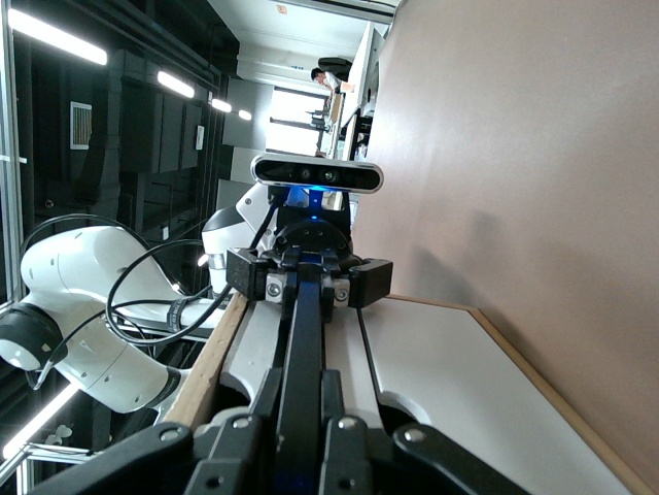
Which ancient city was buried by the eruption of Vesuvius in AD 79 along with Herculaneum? Pompeii was buried in that eruption.
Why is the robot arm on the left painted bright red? It isn't red, the arm on the left is white with dark joints.
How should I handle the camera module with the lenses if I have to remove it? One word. Gently
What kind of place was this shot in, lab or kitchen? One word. Lab
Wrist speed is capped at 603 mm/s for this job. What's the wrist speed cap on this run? 603 mm/s
Is pixel <387, 205> further away from the camera than pixel <374, 184>? Reply YES or NO. YES.
Work out how far the bar at <302, 340> is from the camera's viewpoint. 17.2 centimetres.
